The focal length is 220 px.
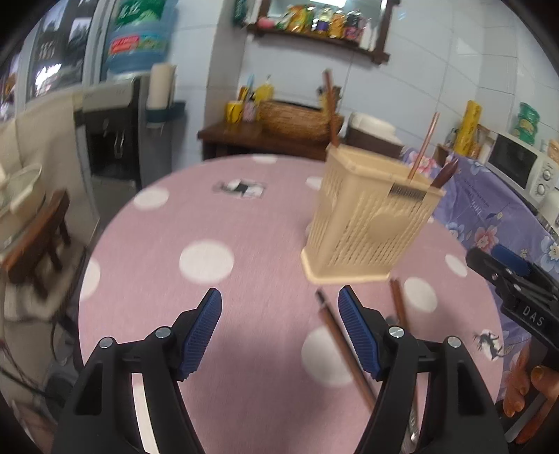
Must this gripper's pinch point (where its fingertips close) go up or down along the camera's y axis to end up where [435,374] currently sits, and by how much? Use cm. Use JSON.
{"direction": "down", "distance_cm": 1.9}

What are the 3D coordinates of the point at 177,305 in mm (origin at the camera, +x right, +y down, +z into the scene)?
(-111, 77, 205)

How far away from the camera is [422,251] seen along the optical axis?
1.211 feet

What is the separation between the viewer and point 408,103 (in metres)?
0.92

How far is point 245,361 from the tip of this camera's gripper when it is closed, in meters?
0.10

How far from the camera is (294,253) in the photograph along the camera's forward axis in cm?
30.3

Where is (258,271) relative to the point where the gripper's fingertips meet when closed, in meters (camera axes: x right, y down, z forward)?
(-0.027, 0.012, 0.137)

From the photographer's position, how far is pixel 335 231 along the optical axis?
213 mm

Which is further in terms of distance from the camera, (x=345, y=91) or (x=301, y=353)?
(x=345, y=91)

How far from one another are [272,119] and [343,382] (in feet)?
2.81

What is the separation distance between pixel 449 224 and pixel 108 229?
1.25 metres

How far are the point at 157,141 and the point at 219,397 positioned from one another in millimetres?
912

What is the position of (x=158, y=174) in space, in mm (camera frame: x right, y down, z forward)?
(-548, -273, 832)

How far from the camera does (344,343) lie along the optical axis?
20.1cm

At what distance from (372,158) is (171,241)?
11.36 inches

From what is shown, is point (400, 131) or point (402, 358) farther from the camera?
point (400, 131)

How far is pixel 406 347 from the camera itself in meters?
0.06

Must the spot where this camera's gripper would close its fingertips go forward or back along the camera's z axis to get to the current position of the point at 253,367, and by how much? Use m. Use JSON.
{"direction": "forward", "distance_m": 0.041}

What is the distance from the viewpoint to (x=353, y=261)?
25.0cm

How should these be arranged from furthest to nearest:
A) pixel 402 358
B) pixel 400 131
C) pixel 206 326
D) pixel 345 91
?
pixel 400 131
pixel 345 91
pixel 206 326
pixel 402 358

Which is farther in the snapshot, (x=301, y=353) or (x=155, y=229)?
(x=155, y=229)

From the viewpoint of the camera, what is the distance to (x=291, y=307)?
23.4 centimetres

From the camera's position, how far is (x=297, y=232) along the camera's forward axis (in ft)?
1.12

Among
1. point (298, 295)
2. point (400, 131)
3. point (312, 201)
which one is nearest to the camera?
point (298, 295)

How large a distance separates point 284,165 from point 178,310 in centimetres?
46.6

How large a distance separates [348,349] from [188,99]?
3.249 feet

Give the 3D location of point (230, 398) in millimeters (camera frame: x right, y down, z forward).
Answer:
(-43, 143, 143)
